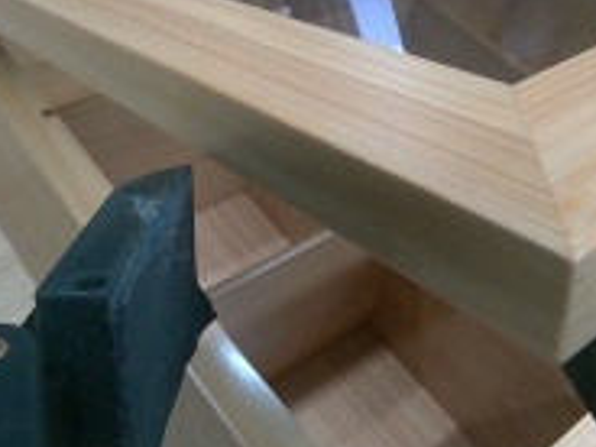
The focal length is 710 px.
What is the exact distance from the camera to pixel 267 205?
258 millimetres

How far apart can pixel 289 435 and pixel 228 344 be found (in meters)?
0.022

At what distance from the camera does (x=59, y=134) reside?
0.584ft

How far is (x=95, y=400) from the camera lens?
7.4cm

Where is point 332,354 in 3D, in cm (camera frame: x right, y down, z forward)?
(1.1, 4.2, 22.8)

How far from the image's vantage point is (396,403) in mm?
220

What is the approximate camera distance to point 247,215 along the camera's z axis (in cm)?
25.9

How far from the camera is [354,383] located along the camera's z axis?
222 millimetres

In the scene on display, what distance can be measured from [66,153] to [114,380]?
0.113 meters

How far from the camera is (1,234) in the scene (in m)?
0.246

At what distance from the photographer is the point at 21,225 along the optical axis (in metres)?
0.215

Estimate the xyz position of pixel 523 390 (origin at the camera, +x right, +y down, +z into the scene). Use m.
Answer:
(0.059, 0.044, 0.185)

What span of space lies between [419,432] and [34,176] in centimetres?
13.3

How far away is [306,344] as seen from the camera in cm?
21.5

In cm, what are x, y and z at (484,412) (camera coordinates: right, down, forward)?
(5.3, 5.4, 20.3)
